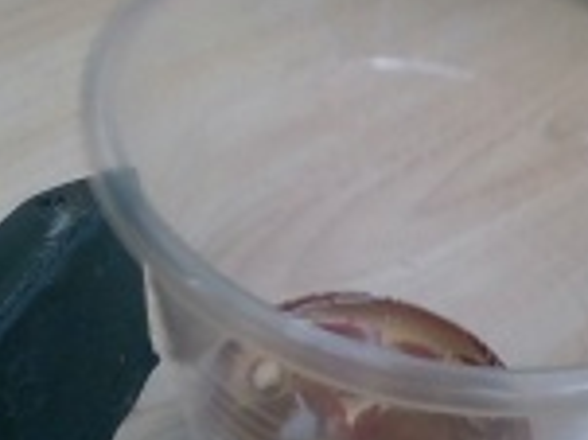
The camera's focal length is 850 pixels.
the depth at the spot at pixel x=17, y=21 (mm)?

241 mm

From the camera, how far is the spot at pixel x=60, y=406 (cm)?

7.9 cm

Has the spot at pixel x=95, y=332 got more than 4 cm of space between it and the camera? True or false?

true

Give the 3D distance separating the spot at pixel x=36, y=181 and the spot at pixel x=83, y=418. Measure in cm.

12.6 cm

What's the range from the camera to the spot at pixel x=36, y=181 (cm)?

20.0 cm

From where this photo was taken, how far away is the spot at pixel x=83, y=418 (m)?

0.083 m

